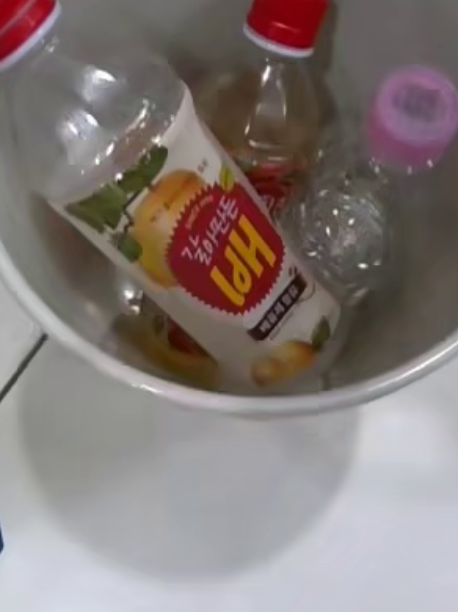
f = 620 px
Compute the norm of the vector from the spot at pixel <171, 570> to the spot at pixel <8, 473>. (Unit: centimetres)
~12.7 cm
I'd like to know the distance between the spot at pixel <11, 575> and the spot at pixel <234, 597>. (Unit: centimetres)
~14.6 cm
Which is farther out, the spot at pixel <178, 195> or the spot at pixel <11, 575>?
the spot at pixel <11, 575>
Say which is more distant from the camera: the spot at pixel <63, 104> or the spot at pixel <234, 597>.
the spot at pixel <234, 597>
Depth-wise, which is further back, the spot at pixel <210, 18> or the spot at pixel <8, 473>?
the spot at pixel <8, 473>
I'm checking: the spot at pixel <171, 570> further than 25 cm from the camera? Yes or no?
yes
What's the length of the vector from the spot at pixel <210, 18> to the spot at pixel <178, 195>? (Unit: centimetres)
~11.8 cm
